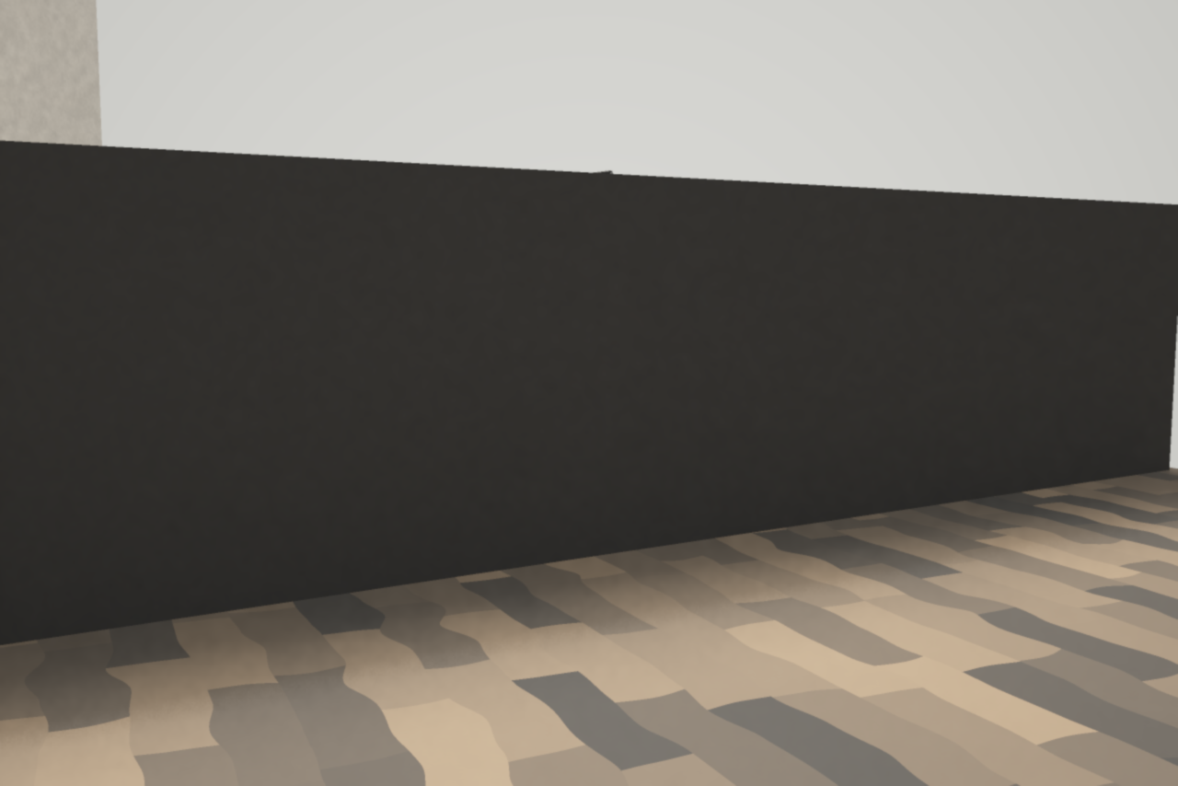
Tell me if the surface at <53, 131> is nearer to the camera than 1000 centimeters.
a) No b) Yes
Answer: b
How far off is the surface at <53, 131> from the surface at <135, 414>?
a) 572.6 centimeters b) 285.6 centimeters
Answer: a
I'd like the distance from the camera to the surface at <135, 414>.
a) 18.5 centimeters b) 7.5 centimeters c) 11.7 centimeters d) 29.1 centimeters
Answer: d
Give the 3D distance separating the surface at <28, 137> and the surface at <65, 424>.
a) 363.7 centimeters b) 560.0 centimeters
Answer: b
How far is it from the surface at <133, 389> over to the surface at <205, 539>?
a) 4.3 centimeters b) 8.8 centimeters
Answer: a
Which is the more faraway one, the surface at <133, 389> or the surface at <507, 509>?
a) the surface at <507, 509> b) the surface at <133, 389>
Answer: a
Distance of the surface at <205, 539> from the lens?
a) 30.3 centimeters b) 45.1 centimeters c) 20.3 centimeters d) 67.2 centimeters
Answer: a
